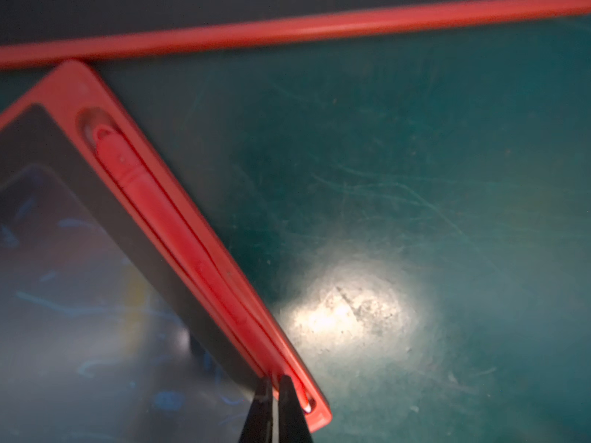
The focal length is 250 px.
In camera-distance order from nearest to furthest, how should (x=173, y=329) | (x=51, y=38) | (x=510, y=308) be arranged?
(x=51, y=38) < (x=173, y=329) < (x=510, y=308)

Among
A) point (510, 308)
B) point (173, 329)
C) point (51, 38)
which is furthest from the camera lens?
point (510, 308)

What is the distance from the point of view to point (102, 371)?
0.079 metres

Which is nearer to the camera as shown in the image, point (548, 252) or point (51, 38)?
point (51, 38)

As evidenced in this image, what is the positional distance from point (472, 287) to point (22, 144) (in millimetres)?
148

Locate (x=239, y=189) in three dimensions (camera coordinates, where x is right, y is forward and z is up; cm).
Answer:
(-1.7, 7.5, 0.9)

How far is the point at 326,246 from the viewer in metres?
0.084

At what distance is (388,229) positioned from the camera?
0.086m

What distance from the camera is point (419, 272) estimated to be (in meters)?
0.092

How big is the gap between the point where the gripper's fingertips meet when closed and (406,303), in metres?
0.057

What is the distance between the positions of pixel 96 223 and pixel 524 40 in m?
0.129

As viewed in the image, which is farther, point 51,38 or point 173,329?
point 173,329

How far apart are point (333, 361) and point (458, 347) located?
0.052 metres

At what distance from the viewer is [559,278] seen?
0.102 meters

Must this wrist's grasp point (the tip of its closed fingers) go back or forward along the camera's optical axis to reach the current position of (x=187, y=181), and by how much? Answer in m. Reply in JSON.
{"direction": "back", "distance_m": 0.019}

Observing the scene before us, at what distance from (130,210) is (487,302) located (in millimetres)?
130

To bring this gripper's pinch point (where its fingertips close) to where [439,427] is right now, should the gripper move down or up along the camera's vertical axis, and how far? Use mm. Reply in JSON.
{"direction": "down", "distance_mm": 33}

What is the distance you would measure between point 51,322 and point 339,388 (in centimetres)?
10.8

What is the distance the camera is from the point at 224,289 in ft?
0.262

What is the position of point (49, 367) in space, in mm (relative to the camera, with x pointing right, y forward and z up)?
(-86, 76, -47)

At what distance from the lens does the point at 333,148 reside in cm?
7.6

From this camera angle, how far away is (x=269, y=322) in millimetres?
86

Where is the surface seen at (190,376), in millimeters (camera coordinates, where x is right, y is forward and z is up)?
(-39, 86, -54)

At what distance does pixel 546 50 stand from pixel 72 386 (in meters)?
0.180

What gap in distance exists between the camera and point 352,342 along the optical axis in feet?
0.315

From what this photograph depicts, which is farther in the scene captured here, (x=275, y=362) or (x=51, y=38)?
(x=275, y=362)

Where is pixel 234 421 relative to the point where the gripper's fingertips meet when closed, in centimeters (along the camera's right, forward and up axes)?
(-1.7, 0.3, -1.8)
